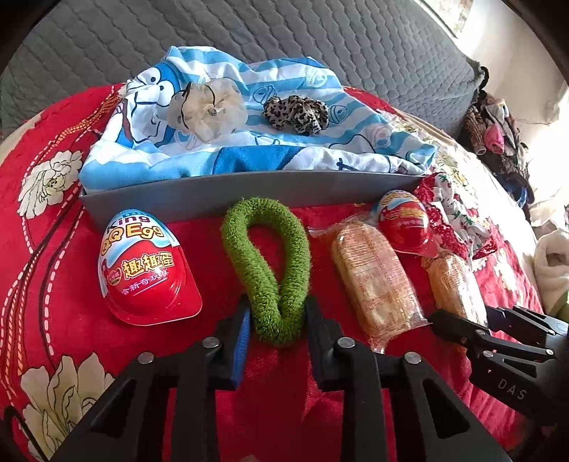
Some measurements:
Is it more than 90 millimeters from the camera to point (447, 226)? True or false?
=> True
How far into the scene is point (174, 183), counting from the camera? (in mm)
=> 113 millimeters
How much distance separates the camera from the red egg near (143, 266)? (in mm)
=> 85 millimeters
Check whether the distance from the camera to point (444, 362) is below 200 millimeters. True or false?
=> True
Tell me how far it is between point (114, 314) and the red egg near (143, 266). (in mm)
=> 37 millimeters
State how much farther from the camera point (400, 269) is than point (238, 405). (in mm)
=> 37 millimeters
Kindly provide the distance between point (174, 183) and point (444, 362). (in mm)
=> 219 millimeters
